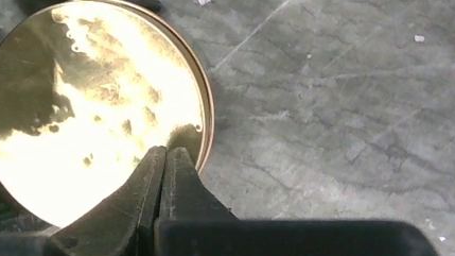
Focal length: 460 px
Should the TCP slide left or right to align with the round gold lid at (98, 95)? Left.
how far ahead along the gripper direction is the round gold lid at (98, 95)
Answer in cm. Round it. 2 cm.
